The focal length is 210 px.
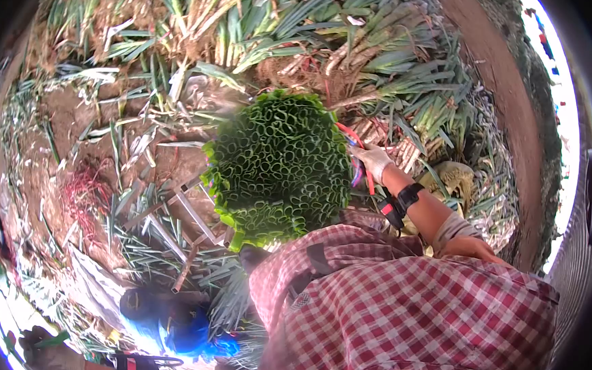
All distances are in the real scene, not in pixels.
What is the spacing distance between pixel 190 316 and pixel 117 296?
0.739 metres

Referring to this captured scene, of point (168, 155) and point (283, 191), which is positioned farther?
point (168, 155)

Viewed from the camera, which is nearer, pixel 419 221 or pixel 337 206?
pixel 419 221

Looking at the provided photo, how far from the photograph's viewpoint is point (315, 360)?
16.0cm

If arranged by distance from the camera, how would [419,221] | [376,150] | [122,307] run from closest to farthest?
[419,221] → [376,150] → [122,307]

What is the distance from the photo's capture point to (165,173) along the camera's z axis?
3.018 feet

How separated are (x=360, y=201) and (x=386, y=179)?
2.503 ft

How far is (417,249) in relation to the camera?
37.9 cm

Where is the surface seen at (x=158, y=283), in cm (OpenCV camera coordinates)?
(-88.5, 62.8, 102.9)

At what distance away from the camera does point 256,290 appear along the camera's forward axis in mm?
522

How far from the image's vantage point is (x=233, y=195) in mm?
464

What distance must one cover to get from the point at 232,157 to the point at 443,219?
0.444m

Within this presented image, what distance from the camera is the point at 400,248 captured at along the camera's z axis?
37.0 centimetres

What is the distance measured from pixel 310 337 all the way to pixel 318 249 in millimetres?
157

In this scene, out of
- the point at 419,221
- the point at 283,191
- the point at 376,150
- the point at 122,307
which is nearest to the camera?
the point at 419,221

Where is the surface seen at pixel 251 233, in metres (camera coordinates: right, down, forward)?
(-0.105, 0.113, 0.477)

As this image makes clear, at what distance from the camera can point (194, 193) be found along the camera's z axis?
38.76 inches

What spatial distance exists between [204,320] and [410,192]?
1.331m

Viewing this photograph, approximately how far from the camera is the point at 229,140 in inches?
17.38

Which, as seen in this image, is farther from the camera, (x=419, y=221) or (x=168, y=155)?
(x=168, y=155)

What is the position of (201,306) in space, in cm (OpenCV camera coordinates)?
(-59.2, 76.2, 106.4)

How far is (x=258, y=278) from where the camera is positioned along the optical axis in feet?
1.770

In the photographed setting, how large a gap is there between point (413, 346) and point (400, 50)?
38.17 inches
